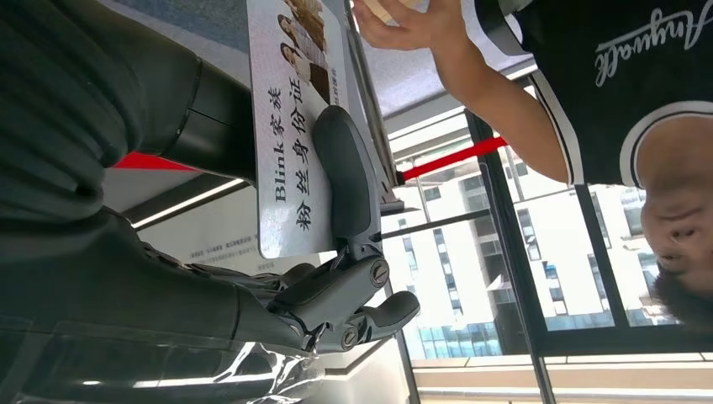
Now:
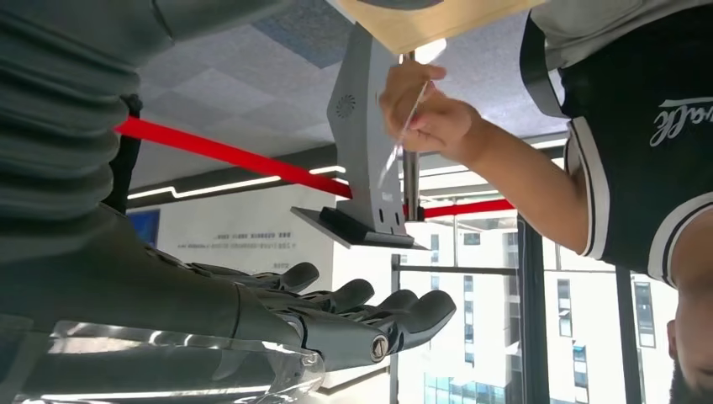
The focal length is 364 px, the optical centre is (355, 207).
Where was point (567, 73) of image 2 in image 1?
[522, 15]
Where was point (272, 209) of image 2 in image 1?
[239, 214]
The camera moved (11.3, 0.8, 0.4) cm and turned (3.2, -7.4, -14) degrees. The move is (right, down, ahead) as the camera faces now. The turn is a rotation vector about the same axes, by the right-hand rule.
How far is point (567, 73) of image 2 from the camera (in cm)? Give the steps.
In image 1: (522, 15)
Lens distortion: small
Corrected for the turn = (522, 15) rotated by (-3.2, 7.4, 14) degrees = (620, 80)
Parallax in x = 620 − 567 = 53 px
Pixels from centre = 620 − 355 = 265 px
Depth = (focal length × move right − pixels from centre × move ahead) / parallax = (364 × 11.3 − 265 × 0.4) / 53 = (4113.2 − 106) / 53 = 4007.2 / 53 = 75.6 cm
